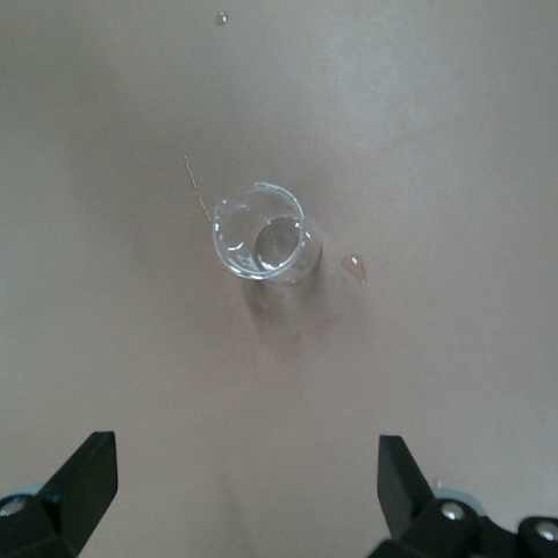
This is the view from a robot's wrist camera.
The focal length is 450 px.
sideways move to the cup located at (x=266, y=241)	0.3 cm right
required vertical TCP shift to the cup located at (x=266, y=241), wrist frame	7.0 cm up
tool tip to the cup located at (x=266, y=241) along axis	12.8 cm
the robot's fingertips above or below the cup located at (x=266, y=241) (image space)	below
